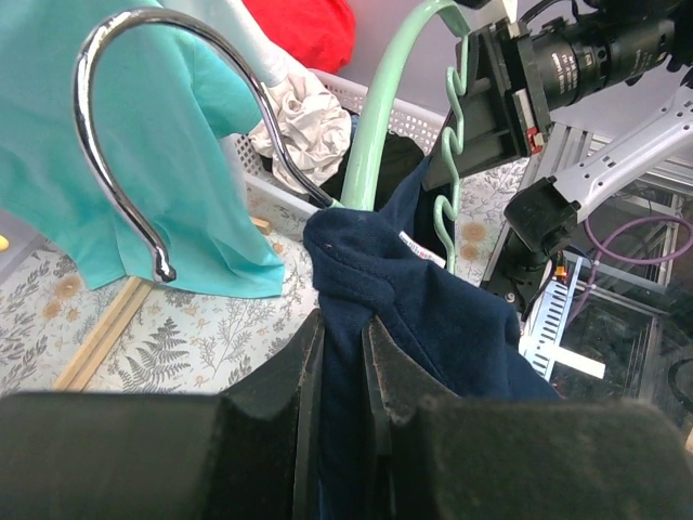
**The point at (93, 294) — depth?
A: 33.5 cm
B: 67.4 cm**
B

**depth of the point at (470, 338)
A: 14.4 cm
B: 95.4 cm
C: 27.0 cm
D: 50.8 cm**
A

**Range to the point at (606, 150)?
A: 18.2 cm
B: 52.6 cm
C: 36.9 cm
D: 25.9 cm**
B

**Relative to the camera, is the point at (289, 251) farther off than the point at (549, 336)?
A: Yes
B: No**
A

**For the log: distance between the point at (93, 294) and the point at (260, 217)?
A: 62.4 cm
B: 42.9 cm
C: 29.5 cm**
C

